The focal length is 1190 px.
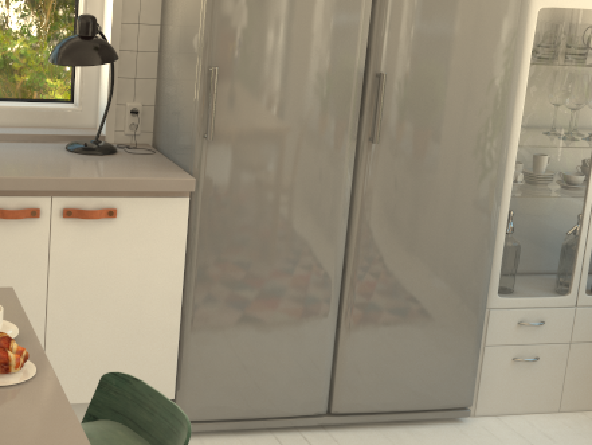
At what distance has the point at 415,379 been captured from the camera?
4.34 meters

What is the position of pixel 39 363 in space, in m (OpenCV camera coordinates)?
(-0.50, 0.27, 2.27)

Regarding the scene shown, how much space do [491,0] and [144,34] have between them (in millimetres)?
1191

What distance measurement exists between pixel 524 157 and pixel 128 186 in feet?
4.89

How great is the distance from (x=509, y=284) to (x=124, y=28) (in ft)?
5.50

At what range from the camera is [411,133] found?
408cm

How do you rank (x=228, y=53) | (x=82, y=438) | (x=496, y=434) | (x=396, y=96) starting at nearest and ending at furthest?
(x=82, y=438)
(x=228, y=53)
(x=396, y=96)
(x=496, y=434)

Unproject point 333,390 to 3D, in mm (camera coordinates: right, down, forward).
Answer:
(129, 592, 4242)

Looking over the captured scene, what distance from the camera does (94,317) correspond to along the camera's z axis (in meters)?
3.79

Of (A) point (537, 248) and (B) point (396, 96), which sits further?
(A) point (537, 248)

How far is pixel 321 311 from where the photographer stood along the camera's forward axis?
4133mm

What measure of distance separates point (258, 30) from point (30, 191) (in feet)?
2.90

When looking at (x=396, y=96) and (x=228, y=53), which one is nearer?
(x=228, y=53)

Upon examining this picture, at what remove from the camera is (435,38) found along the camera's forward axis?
4022 mm

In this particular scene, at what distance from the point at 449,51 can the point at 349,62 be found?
0.36 metres

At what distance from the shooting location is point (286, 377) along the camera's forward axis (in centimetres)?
415

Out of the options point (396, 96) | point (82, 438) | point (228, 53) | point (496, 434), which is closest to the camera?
point (82, 438)

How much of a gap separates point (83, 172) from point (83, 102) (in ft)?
2.23

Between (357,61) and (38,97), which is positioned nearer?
(357,61)

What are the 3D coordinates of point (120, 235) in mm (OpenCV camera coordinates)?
(-558, 43, 3747)

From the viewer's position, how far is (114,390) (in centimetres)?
258

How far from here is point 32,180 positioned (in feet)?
11.7

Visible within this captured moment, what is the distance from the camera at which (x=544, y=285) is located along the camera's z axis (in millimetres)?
4521
